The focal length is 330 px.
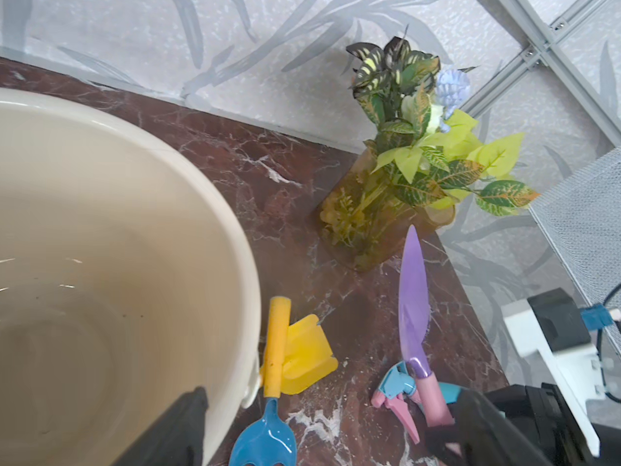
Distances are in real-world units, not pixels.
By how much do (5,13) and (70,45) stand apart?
6.3cm

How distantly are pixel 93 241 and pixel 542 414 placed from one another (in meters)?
0.363

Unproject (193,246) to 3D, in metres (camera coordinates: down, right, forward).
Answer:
(0.009, -0.082, 0.241)

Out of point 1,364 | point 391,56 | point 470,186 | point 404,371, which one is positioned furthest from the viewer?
point 404,371

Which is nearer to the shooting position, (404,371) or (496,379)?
(404,371)

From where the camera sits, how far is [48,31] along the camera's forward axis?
419 millimetres

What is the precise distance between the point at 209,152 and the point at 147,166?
0.942 ft

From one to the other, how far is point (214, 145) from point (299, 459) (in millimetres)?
403

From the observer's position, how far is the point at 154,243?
0.266m

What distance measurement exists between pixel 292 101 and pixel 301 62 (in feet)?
0.250

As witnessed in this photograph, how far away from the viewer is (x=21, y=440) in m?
0.253

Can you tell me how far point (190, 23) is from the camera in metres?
0.458

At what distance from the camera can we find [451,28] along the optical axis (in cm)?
59.2

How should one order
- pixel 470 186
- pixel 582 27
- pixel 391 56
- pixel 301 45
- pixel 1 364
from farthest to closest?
pixel 582 27 > pixel 301 45 > pixel 470 186 > pixel 391 56 > pixel 1 364

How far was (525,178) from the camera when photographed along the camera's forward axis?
0.705m

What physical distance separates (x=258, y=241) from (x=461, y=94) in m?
0.317

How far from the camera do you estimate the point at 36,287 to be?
0.295 m

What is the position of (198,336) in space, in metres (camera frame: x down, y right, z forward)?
(0.068, -0.078, 0.242)

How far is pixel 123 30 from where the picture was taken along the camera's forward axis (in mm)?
441

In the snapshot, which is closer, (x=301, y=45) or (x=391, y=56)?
(x=391, y=56)

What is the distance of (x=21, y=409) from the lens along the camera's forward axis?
10.25 inches

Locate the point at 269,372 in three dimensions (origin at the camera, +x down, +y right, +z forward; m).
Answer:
(0.140, -0.043, 0.367)

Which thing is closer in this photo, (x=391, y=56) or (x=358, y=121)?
(x=391, y=56)
